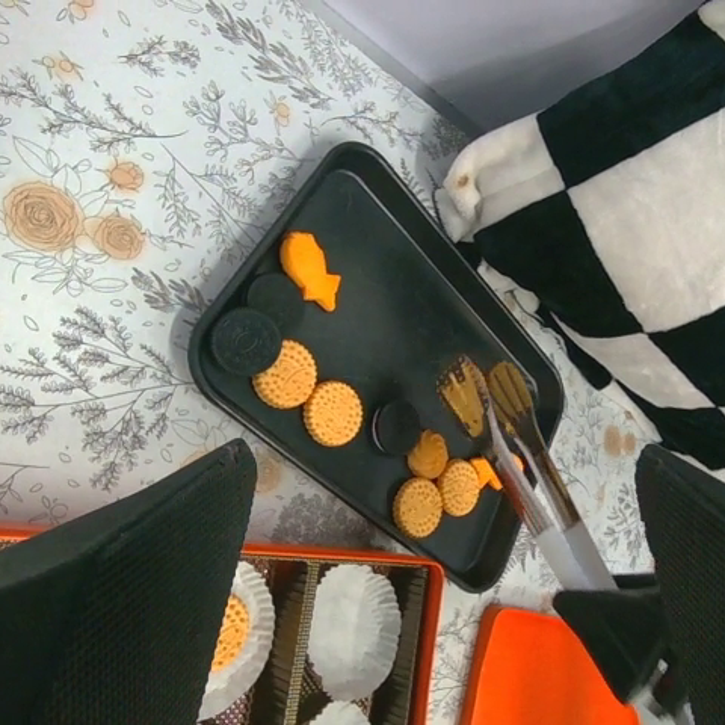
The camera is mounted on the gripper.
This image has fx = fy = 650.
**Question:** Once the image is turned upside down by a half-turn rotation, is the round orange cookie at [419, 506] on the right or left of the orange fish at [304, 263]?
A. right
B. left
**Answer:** B.

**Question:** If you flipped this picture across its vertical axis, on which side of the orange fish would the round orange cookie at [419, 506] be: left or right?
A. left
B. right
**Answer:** A.

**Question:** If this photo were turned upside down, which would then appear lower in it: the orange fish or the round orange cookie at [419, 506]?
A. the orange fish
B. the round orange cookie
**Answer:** A.

